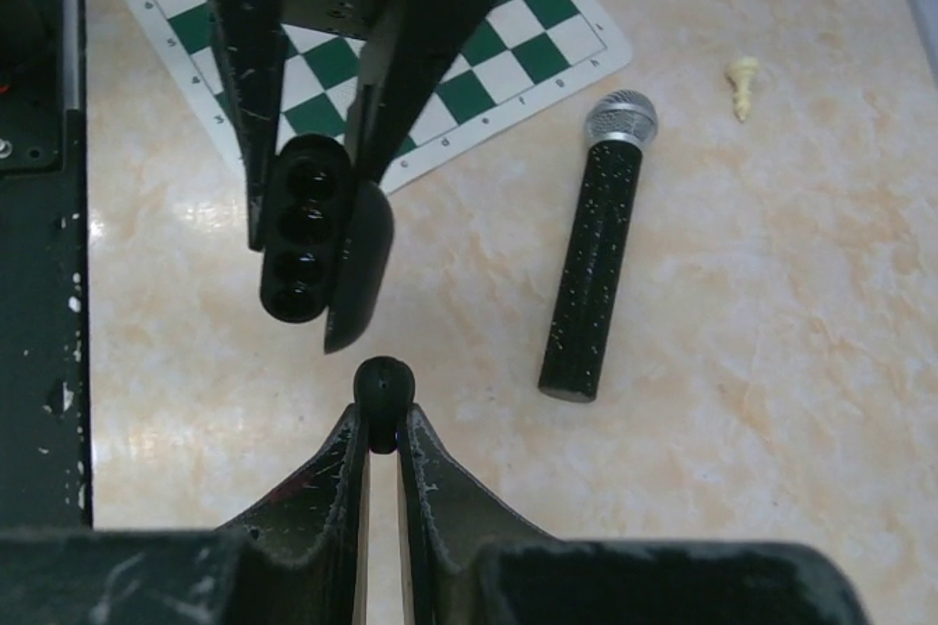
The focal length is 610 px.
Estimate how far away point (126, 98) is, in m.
0.439
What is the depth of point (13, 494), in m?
0.371
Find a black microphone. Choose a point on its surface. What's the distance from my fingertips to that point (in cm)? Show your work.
Where the fingertips would meet: at (386, 419), depth ≈ 14.9 cm
Black microphone: at (622, 118), depth ≈ 42.5 cm
Ahead = object depth - fingertip depth = 42.5 - 14.9 = 27.6 cm
Right of the fingertips ≈ 15.9 cm
Down from the fingertips ≈ -17.4 cm
Distance = √(ahead² + right² + down²) = √(27.6² + 15.9² + (-17.4)²) = 36.3 cm
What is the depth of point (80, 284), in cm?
40.7
